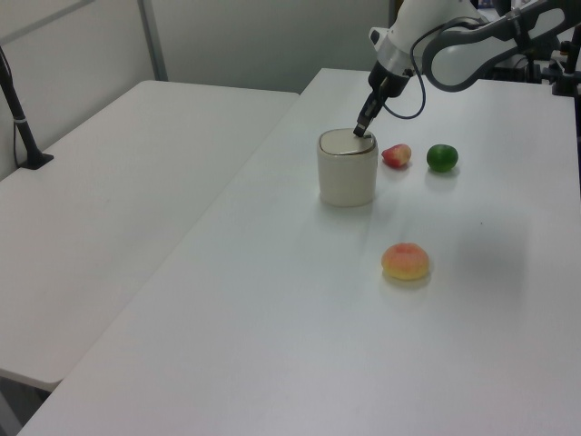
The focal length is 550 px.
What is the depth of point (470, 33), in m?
0.899
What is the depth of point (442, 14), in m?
0.962
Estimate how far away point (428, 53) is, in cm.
93.3
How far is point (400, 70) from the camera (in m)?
1.043
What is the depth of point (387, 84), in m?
1.077
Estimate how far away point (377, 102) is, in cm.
110.5
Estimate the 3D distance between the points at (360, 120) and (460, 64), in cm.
28.7
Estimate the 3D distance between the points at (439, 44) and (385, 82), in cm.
17.4
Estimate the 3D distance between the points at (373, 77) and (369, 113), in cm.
6.9
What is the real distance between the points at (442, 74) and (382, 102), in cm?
21.2
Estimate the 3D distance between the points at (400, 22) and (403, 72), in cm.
9.2
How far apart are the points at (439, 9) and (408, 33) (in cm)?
6.8
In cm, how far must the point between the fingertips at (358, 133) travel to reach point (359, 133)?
1.7
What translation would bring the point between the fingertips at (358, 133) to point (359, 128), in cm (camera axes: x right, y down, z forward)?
-0.1, -0.6, -2.4
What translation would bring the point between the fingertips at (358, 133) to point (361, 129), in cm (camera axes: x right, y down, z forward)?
0.5, -0.4, -2.5
